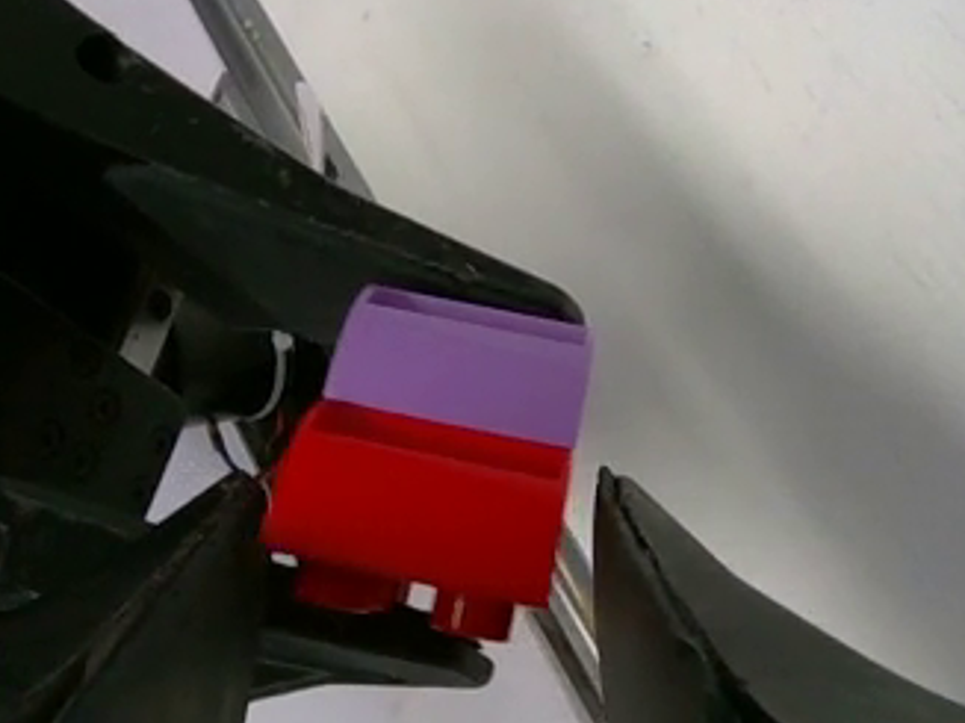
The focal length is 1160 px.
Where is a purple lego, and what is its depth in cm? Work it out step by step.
Pixel: (467, 367)
Edge pixels: (340, 340), (586, 390)
Size in pixels = √((586 − 340)² + (390 − 340)²) = 251 px
Real size ≈ 3.1 cm
Depth = focal length × real size / size in pixels = 1160 × 3.1 / 251 = 14.3 cm
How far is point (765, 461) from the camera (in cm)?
34.0
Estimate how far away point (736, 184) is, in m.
0.334
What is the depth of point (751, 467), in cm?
34.3
